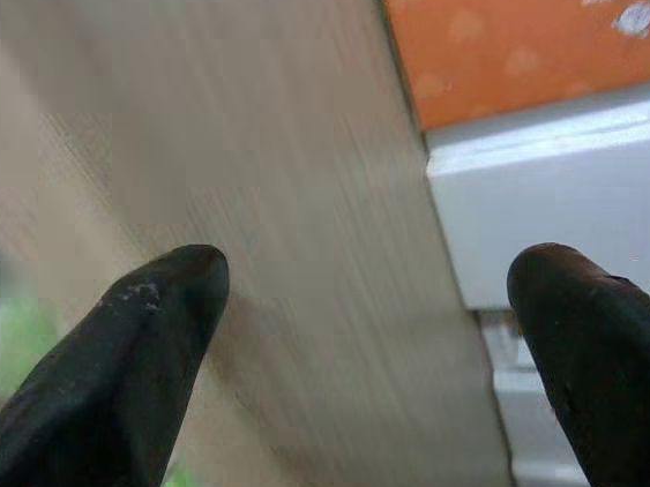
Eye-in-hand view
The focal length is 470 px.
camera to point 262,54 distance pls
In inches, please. 6.7
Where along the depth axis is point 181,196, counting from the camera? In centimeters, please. 11.5
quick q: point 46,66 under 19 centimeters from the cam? yep
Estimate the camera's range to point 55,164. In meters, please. 0.097
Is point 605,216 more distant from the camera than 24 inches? nope
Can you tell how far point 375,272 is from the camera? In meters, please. 0.252
